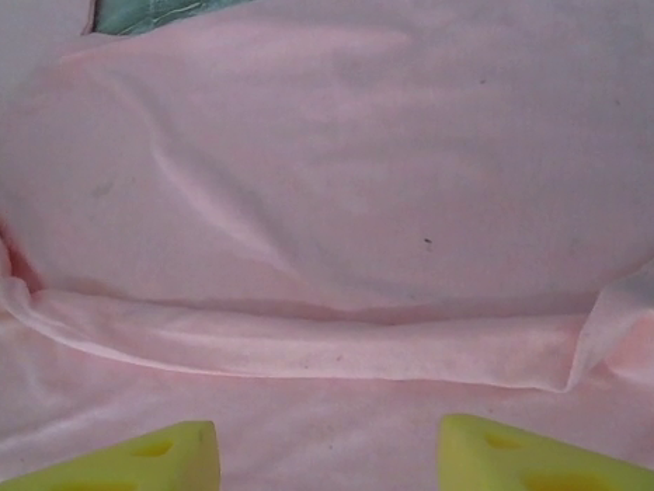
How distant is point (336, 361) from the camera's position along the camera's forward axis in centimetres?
24.9

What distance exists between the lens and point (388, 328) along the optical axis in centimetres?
24.3

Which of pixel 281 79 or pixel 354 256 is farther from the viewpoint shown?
pixel 281 79

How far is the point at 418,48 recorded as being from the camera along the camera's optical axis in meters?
0.272

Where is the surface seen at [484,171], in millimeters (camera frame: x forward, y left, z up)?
(243, -70, 33)

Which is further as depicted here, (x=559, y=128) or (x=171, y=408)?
(x=171, y=408)

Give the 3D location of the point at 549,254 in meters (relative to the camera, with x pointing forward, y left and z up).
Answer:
(0.224, -0.091, -0.004)

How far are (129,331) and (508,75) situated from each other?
23.4 centimetres

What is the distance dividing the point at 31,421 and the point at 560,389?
0.282 meters

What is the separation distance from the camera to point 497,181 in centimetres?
23.9

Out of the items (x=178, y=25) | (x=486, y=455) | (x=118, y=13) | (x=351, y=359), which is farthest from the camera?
(x=118, y=13)

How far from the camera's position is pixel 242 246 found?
0.933 feet

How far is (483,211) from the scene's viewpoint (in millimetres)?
239

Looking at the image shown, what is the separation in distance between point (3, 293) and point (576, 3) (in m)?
0.365

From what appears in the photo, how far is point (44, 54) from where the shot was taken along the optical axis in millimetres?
395

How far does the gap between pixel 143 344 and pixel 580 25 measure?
10.43 inches

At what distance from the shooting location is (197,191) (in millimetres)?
306

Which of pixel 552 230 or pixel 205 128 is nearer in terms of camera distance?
pixel 552 230

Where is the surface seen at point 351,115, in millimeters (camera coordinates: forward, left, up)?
(278, -12, 66)

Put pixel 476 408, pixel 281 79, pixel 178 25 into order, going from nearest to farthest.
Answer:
pixel 476 408 < pixel 281 79 < pixel 178 25

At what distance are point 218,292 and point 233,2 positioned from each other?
0.180 metres

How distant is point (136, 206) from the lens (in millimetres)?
321
